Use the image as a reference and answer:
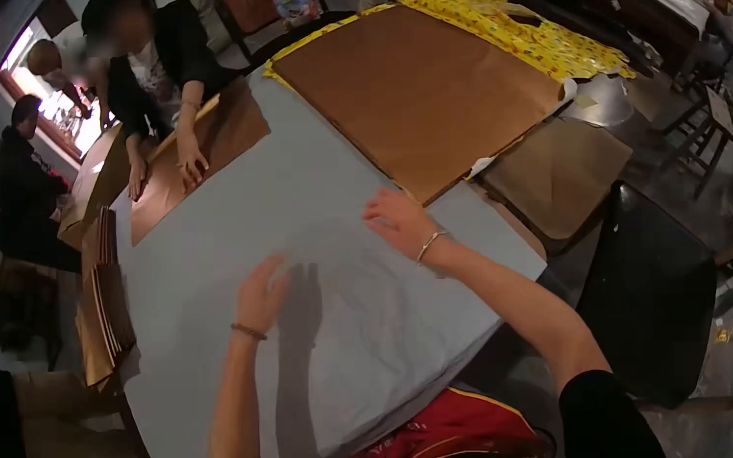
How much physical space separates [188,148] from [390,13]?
0.757m

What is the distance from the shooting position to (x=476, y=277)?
338 mm

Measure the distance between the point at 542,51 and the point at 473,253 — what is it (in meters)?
0.683

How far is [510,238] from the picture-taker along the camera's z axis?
0.456 m

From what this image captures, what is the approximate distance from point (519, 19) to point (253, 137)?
4.975 feet

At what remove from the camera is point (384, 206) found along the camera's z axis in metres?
0.415

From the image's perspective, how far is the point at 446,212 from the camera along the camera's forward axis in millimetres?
497

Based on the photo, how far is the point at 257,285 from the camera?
39.0cm

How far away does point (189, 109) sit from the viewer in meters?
0.630

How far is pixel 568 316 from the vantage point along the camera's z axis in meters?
0.260

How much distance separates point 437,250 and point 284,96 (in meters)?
0.597

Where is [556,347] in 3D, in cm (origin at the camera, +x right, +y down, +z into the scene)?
(19.9, 12.6, 25.4)

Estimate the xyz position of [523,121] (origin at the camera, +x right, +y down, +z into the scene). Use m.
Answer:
(0.323, -0.232, 0.543)

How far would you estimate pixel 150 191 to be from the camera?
0.738 metres

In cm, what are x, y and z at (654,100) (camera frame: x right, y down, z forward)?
(85.2, -42.0, 52.8)

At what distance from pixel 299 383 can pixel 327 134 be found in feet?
1.565

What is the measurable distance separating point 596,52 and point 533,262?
0.789 meters

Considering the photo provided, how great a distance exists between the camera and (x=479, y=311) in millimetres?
419

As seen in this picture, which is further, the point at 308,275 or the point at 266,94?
the point at 266,94
